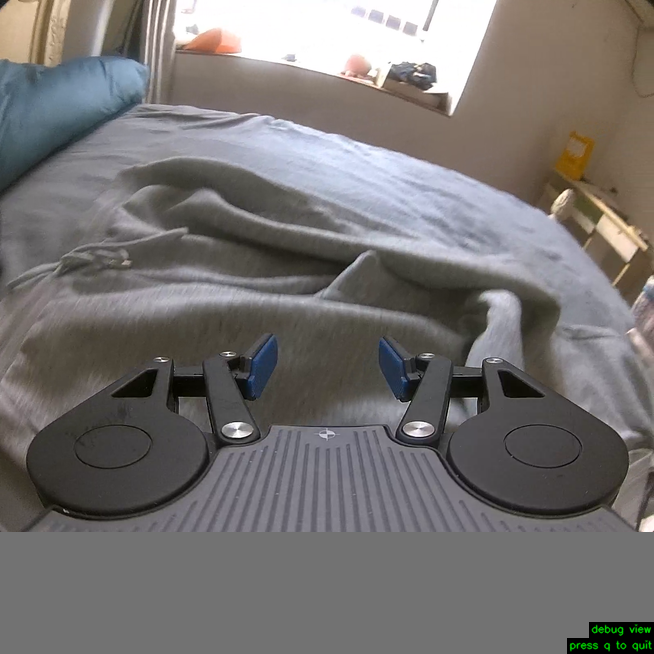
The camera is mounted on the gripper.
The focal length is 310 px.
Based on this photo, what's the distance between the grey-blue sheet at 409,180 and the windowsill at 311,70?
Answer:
Roughly 95.9 cm.
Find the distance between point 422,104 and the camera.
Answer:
Roughly 131.9 cm.
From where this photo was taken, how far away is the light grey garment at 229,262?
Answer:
Roughly 25.5 cm.
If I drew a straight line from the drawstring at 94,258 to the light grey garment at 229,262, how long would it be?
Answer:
Roughly 12.1 cm.
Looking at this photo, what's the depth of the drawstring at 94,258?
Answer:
Roughly 19.9 cm.
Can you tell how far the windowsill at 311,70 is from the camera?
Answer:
Roughly 119.6 cm.
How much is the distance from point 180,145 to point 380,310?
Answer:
Roughly 45.9 cm.
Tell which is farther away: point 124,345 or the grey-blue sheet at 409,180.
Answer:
The grey-blue sheet at 409,180.
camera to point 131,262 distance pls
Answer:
Roughly 21.6 cm.
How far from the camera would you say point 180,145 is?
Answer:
Roughly 46.4 cm.
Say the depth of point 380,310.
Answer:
Roughly 21.9 cm.
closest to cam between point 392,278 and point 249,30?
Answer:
Point 392,278.
